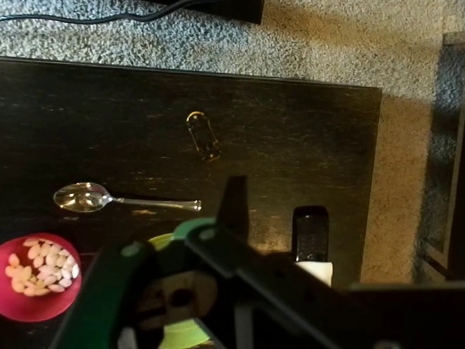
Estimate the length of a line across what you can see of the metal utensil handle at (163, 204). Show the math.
True span ≈ 11.5 cm
Endpoints: (119, 203), (201, 205)
Span in the image = sqrt((201 - 119)^2 + (205 - 203)^2) = 82 px
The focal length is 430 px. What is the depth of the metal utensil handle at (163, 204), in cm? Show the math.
Depth = focal length * true span / span in the image = 430 * 11.5 / 82 = 60.3 cm
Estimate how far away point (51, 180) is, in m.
0.597
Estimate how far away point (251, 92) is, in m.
0.634
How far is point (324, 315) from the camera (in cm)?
7.8
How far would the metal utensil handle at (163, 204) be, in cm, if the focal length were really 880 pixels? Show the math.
Depth = focal length * true span / span in the image = 880 * 11.5 / 82 = 123.4 cm
